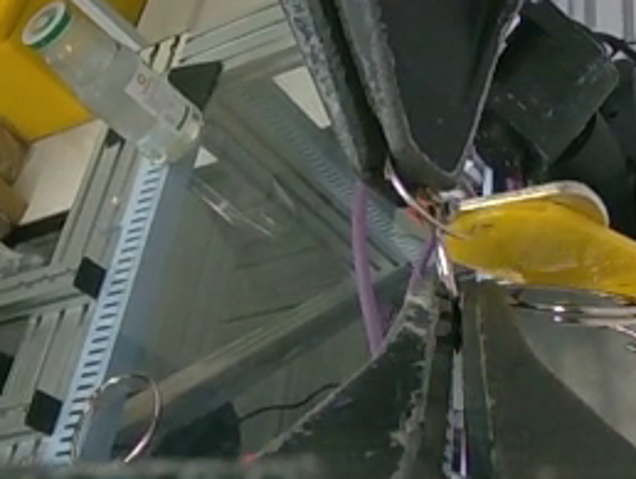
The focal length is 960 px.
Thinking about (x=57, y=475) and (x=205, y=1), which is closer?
(x=57, y=475)

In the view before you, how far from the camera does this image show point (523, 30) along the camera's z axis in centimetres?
49.6

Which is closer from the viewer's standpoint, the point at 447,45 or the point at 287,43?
the point at 447,45

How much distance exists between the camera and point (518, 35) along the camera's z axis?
0.497 metres

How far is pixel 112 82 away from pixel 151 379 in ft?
0.828

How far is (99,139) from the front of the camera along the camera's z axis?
101.8 cm

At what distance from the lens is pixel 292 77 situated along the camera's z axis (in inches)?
41.25

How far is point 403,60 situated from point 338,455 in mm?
73

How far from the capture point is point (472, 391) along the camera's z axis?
0.097 m

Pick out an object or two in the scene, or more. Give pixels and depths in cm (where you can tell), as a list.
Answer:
- yellow key (558,253): 15.3 cm
- small metal ring (595,304)

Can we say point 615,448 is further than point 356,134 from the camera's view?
No

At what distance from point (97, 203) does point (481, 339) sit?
0.862m

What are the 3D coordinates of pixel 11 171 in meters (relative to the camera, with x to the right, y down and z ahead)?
(-0.812, -0.186, 2.716)

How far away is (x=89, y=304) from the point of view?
2.822 ft

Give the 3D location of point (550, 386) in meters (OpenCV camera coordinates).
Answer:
(0.024, 0.015, 0.096)

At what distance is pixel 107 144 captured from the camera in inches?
39.45

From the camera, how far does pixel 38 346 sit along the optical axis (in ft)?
2.854

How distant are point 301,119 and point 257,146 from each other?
0.080 m
